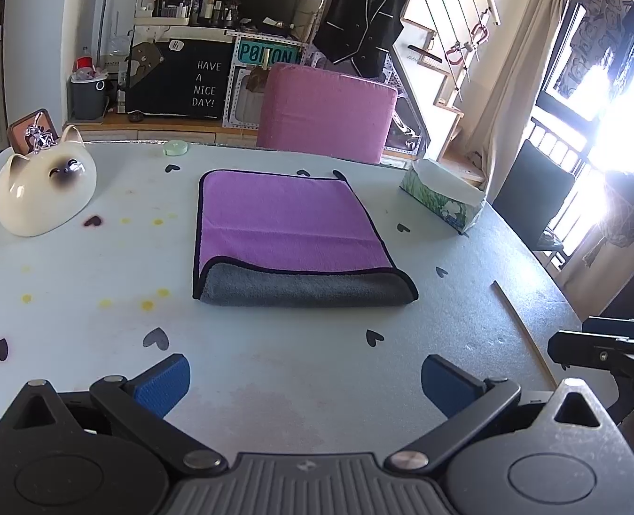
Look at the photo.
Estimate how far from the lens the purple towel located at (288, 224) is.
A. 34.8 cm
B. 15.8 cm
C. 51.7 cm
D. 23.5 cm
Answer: C. 51.7 cm
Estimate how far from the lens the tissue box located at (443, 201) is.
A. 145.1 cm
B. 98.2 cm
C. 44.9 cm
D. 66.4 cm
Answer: D. 66.4 cm
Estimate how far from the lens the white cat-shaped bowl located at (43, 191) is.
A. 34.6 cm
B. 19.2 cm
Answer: A. 34.6 cm
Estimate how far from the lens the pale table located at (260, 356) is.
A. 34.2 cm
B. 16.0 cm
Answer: A. 34.2 cm
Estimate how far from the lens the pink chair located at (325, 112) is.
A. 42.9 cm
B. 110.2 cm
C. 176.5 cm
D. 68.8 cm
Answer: C. 176.5 cm
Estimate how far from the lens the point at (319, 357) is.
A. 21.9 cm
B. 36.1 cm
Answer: B. 36.1 cm
